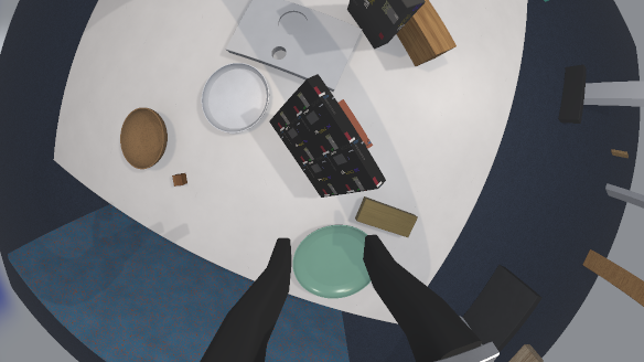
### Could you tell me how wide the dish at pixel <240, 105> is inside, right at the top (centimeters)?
11

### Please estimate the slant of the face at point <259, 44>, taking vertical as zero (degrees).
90

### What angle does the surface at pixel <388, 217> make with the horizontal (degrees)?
0

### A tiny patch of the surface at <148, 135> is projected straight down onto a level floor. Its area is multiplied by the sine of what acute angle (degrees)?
90

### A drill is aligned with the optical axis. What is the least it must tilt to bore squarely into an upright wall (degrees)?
78

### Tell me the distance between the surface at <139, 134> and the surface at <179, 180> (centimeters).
12

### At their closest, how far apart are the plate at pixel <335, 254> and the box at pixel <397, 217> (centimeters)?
1

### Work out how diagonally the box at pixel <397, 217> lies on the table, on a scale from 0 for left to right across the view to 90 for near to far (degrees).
20

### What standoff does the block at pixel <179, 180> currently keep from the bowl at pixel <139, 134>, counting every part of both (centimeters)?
3

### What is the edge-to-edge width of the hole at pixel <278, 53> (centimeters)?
2

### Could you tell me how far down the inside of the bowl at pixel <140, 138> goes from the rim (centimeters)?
3

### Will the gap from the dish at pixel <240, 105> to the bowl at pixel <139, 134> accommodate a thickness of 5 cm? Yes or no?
Yes

